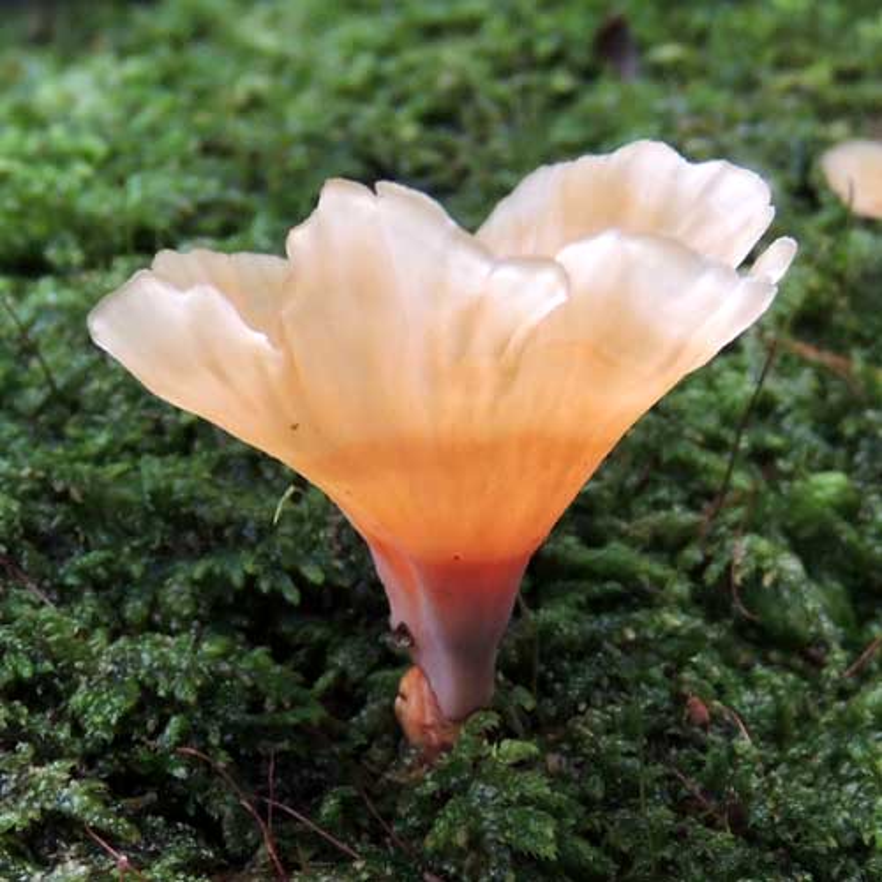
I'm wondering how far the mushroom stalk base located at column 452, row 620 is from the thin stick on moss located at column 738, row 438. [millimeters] Approx. 42 mm.
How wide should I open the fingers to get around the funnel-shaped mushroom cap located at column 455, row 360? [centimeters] Approx. 4.5 cm.
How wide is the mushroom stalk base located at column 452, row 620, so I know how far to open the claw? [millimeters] Approx. 9 mm.
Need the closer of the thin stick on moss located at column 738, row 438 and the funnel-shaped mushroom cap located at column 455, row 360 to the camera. The funnel-shaped mushroom cap.
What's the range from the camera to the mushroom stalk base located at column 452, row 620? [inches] Approx. 5.9 in.
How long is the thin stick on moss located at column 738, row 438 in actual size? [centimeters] Approx. 2.0 cm.
